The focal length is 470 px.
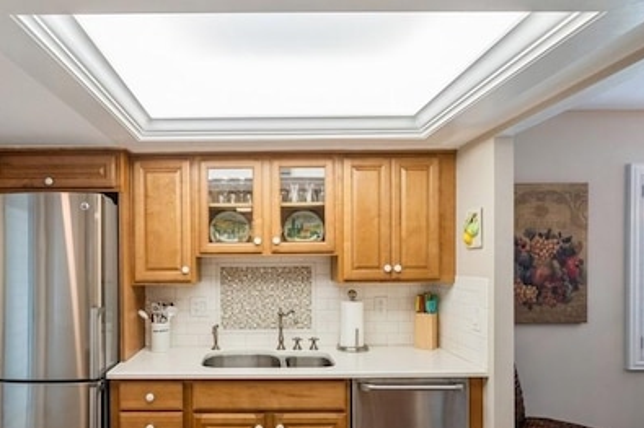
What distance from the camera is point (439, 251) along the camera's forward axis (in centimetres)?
302

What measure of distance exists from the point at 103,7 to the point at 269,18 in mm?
765

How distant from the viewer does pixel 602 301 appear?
337 centimetres

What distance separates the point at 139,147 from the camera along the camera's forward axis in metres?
2.63

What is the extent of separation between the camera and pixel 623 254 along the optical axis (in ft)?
11.2

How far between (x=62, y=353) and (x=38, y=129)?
115 cm

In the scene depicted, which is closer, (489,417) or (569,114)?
(489,417)

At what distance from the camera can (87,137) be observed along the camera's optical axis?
243 centimetres

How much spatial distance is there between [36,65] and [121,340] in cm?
169

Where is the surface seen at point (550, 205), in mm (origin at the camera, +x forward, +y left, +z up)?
(3379, -1471, 37)

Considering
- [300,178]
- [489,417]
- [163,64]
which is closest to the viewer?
[163,64]

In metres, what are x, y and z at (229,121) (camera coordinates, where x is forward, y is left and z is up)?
(2.54, 0.51, 0.49)

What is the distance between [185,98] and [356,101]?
0.91m

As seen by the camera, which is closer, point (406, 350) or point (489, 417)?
point (489, 417)

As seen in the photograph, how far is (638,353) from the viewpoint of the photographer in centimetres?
336

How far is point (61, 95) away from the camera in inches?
70.7

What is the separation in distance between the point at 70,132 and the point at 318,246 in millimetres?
1532

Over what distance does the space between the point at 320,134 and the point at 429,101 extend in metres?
0.57

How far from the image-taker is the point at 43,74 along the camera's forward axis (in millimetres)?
1579

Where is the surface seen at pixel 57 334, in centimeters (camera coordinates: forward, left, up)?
(227, 138, -63)

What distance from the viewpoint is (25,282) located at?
2270mm

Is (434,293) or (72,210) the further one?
(434,293)

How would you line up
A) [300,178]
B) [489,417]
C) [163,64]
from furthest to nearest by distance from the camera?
[300,178], [489,417], [163,64]
